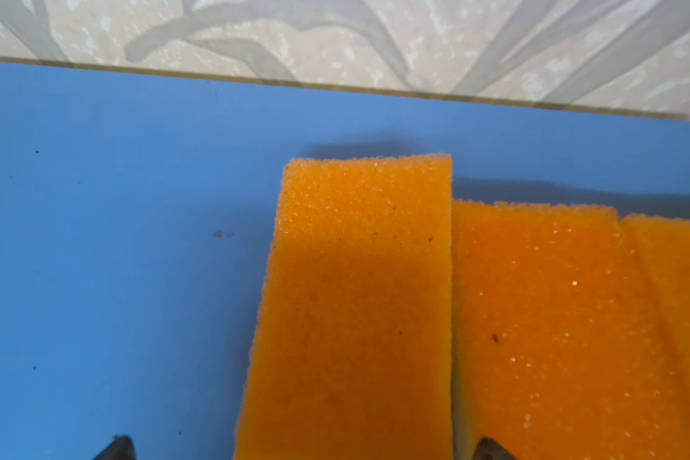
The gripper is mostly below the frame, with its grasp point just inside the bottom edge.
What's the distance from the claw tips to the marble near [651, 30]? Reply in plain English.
Estimated at 272 millimeters.

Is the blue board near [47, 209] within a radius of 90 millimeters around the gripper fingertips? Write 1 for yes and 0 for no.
0

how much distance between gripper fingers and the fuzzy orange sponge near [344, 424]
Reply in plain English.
Something like 22 millimeters.

